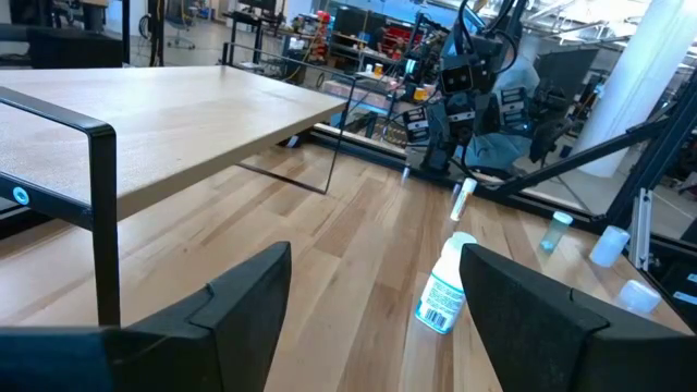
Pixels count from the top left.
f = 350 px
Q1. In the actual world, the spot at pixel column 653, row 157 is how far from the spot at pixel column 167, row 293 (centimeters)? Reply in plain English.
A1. distance from the spot at pixel column 653, row 157 to the spot at pixel column 167, row 293 is roughly 77.5 cm

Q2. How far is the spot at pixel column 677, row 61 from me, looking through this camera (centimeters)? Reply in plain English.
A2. The estimated depth of the spot at pixel column 677, row 61 from the camera is 375.8 cm.

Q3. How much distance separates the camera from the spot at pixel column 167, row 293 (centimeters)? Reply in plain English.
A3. The camera is separated from the spot at pixel column 167, row 293 by 29.9 cm.

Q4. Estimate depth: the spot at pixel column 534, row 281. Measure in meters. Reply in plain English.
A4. The distance from the camera to the spot at pixel column 534, row 281 is 0.078 m.

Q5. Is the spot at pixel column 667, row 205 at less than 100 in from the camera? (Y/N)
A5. N

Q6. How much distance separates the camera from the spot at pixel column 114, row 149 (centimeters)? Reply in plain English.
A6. The distance between the lens and the spot at pixel column 114, row 149 is 13.5 cm.

